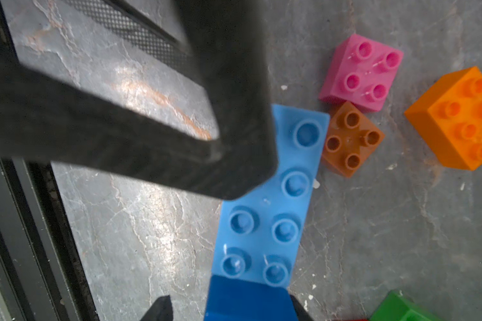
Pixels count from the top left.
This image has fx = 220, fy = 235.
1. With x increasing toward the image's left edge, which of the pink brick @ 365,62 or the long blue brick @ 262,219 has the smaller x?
the pink brick
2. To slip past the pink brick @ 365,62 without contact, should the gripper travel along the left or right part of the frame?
left
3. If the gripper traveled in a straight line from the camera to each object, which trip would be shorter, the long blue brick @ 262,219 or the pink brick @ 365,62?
the long blue brick
